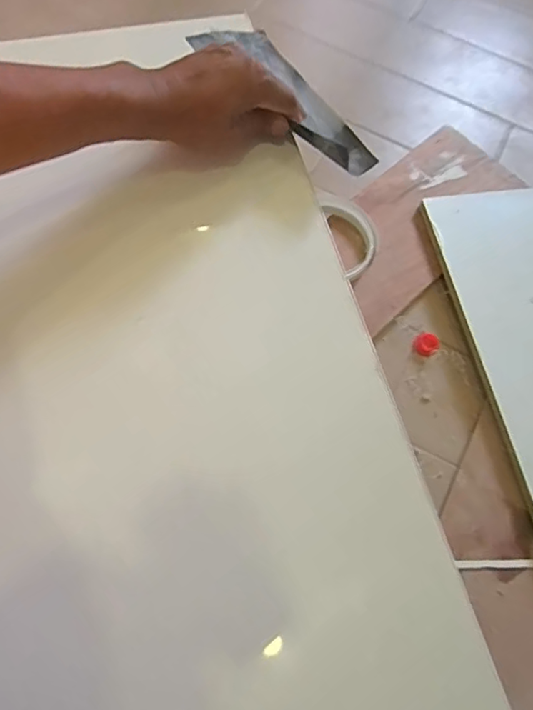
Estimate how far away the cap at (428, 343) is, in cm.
95.3
